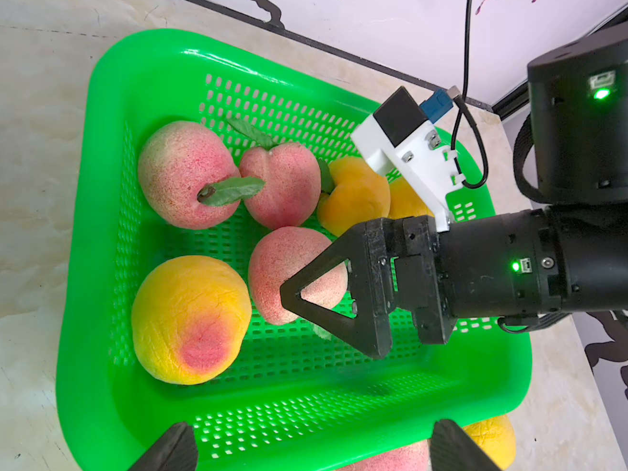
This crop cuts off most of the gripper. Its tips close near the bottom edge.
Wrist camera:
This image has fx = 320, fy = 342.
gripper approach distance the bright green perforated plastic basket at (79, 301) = 5.8 centimetres
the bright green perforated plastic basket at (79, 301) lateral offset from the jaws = left 10.2 centimetres
